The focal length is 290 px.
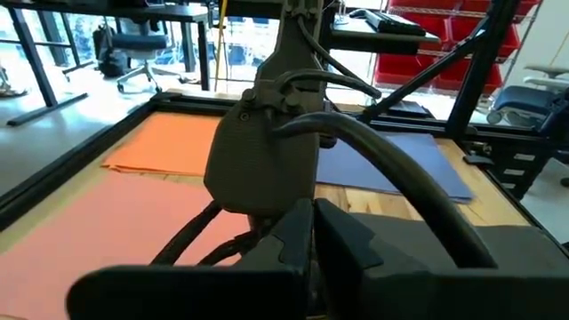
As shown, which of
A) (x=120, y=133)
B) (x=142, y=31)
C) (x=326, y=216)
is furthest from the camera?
(x=142, y=31)

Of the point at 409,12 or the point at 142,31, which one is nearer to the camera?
the point at 409,12

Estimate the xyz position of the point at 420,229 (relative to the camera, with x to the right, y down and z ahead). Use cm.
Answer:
(18.6, 9.3, 40.1)

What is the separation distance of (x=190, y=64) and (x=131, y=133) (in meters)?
2.827

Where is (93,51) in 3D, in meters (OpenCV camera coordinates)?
(-2.147, -1.247, 3.168)

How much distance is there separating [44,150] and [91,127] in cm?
39.5

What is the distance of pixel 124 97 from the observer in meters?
2.861

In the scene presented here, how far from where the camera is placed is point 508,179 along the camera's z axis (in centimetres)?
67.2

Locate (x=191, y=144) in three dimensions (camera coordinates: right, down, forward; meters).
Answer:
(-0.190, -0.037, 0.574)

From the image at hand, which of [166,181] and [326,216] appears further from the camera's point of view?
[166,181]

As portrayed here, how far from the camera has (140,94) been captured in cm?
293.6

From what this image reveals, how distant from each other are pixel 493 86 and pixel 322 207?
7.714 feet

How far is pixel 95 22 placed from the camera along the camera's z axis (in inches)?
118.74

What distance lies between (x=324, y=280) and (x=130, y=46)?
3.341m

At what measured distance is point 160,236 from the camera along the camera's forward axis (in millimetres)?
363

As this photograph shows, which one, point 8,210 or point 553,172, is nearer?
point 8,210

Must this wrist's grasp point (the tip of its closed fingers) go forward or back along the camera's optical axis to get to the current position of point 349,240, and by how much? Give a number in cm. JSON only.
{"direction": "back", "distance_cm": 3.9}

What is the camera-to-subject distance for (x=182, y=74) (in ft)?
10.491

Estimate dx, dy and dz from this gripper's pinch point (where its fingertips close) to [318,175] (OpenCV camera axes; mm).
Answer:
(46, 3, 395)

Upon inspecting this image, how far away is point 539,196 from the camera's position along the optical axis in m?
1.558

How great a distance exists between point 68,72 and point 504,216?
12.905 feet

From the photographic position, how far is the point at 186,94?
757mm

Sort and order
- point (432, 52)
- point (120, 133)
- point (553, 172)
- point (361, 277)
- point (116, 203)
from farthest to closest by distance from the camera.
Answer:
1. point (432, 52)
2. point (553, 172)
3. point (120, 133)
4. point (116, 203)
5. point (361, 277)

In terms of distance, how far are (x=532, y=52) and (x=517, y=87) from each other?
79.6 cm

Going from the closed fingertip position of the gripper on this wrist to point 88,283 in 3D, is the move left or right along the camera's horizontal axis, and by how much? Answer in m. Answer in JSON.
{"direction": "left", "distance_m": 0.034}

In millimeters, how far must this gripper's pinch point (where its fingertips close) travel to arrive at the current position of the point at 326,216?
23

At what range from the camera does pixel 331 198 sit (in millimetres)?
453
